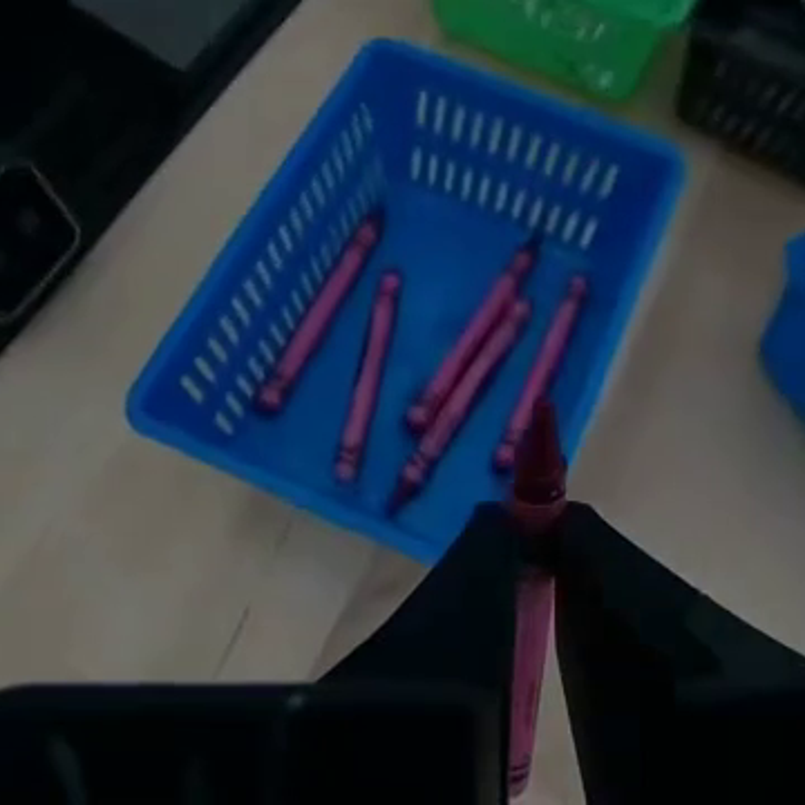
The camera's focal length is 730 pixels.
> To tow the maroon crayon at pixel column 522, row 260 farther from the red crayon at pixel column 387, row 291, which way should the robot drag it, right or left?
Right
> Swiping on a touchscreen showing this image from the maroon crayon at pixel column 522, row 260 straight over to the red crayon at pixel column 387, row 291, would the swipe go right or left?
Left
